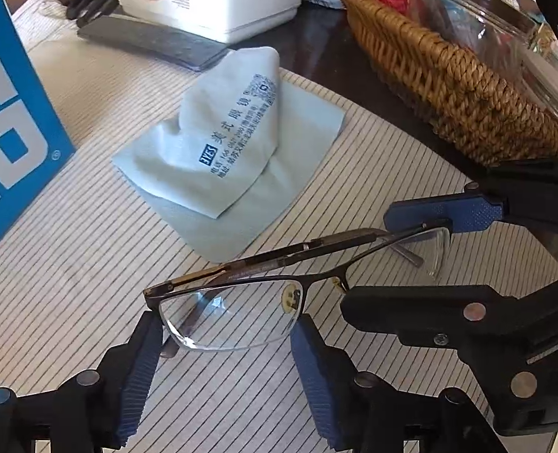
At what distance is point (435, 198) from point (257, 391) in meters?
0.116

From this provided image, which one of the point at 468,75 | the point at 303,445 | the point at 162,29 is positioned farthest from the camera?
the point at 162,29

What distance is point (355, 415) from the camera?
70mm

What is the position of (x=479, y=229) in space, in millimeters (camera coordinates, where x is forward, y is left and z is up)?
(126, -95, -1)

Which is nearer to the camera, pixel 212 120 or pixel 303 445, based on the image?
pixel 303 445

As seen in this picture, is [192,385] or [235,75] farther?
[235,75]

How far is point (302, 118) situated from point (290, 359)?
0.145 meters

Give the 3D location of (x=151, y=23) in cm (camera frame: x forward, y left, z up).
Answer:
(25.0, 11.9, 20.7)

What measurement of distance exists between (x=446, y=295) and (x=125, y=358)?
96mm

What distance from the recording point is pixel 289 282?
0.138 meters

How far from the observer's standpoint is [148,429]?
0.343 feet

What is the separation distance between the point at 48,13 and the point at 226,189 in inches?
14.92

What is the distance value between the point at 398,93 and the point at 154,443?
277mm

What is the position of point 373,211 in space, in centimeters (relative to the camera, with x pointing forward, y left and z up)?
(17.1, -5.3, 0.8)

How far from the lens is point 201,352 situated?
125 mm

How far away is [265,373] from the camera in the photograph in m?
0.124

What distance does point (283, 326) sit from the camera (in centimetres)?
13.4

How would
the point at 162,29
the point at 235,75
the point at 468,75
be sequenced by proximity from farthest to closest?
the point at 162,29 > the point at 235,75 > the point at 468,75

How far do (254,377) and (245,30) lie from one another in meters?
0.261

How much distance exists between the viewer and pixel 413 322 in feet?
0.286

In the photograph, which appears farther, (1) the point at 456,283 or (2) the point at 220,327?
(1) the point at 456,283

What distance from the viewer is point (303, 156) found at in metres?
0.183

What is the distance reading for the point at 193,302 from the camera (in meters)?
0.129
